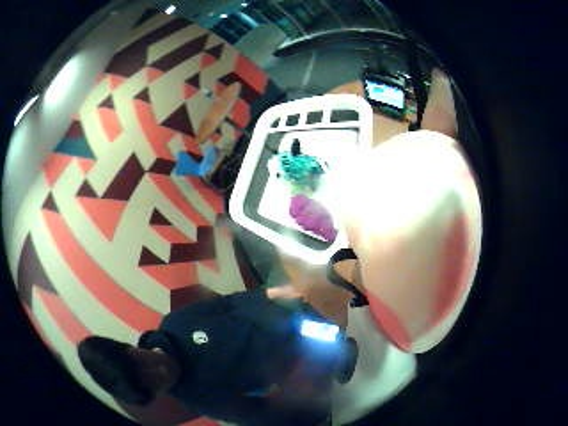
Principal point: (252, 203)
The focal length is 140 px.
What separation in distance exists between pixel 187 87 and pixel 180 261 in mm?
2407

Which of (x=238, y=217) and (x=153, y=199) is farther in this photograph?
(x=153, y=199)

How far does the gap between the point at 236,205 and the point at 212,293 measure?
1078 millimetres

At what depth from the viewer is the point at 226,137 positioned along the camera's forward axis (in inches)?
88.06

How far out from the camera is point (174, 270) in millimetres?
1020

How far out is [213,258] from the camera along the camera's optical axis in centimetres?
142.4

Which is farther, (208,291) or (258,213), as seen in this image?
(208,291)

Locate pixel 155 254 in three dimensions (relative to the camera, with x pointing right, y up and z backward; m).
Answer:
(-0.852, -0.452, -1.008)

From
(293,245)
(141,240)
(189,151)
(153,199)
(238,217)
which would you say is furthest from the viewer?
(189,151)

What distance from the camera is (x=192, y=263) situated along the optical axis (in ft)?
3.950

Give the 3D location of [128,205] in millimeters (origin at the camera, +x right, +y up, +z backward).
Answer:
(-1246, -14, -1087)

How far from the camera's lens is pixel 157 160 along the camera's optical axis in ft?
5.244

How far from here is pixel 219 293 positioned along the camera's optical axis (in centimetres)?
108.5

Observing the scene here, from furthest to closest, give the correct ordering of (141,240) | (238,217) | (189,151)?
(189,151) → (141,240) → (238,217)

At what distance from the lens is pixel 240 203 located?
1.289 feet

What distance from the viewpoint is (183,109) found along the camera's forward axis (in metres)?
1.684

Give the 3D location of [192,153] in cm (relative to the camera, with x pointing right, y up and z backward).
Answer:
(-92.6, 78.6, -197.0)

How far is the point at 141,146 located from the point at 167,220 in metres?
1.109

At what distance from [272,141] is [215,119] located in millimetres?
961

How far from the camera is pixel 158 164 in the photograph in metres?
1.597

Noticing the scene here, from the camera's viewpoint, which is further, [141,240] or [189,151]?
[189,151]

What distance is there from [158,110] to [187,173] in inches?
43.22

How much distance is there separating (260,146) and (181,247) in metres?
1.301
